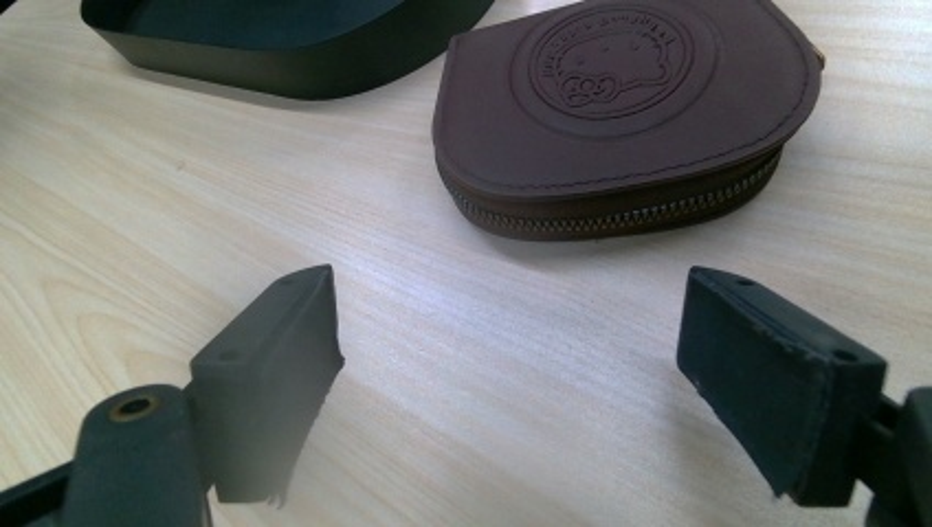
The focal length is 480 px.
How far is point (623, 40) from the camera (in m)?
0.147
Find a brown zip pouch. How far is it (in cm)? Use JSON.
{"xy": [625, 104], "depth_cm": 13.6}
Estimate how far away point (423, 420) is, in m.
0.137
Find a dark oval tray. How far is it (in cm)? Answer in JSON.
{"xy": [293, 49], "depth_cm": 19.9}
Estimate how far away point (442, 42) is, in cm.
21.0
